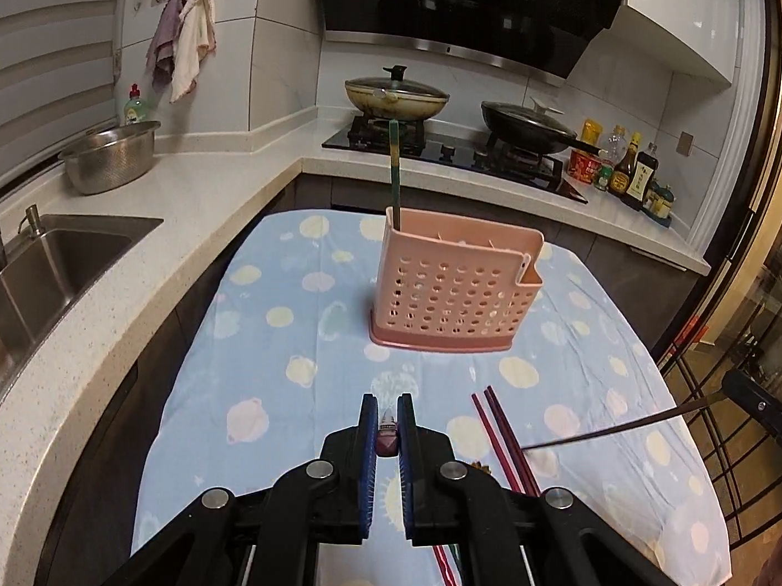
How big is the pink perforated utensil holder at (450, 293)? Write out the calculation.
Actual size ≈ 15.7 cm
Opposite edges: (449, 351), (468, 218)
Size in the image = √((468 − 449)² + (351 − 218)²) = 134 px
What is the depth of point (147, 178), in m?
0.579
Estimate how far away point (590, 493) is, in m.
0.274
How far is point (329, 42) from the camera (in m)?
0.972
